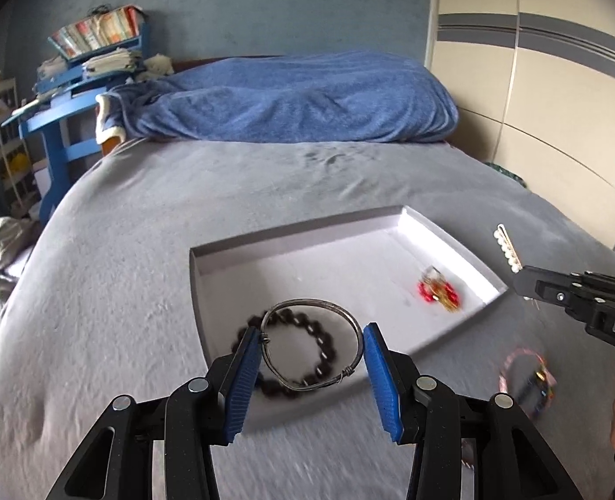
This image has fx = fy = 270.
| the point at (x=392, y=168)/the point at (x=150, y=275) closer to camera | The point at (x=150, y=275). |
| camera-to-point at (x=386, y=373) distance | 80 millimeters. |
| estimated depth of the point at (x=478, y=288) | 270 millimeters. |
| the point at (x=456, y=199) range from camera | 514 millimeters. |
| measured depth of the point at (x=217, y=164) | 586 millimeters. |
| depth at the point at (x=285, y=353) | 209 millimeters. |
| the point at (x=456, y=199) ↔ the point at (x=217, y=164) distance | 540 millimeters. |
